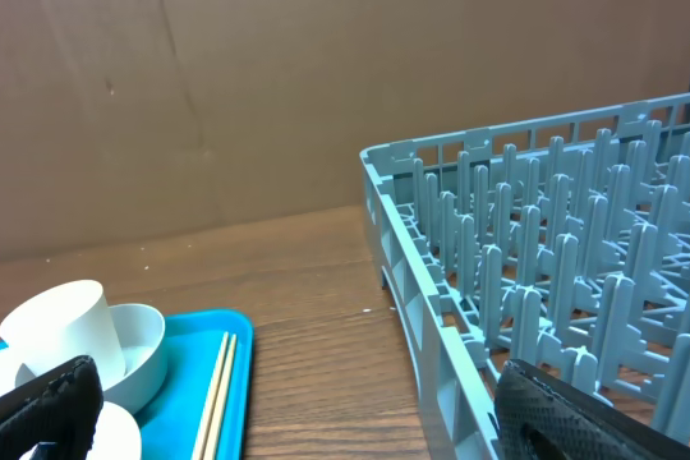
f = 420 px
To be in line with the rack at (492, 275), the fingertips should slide 136 mm to the right.
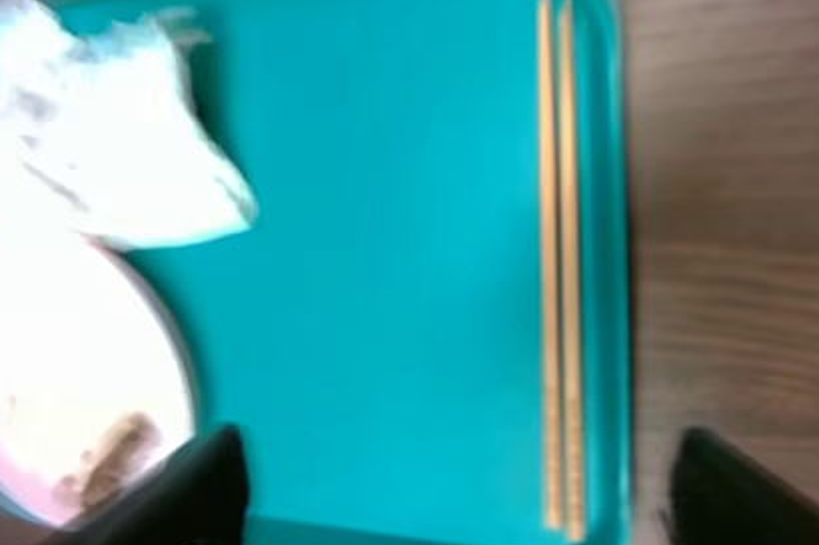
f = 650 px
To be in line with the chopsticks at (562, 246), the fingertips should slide 44 mm to the right.
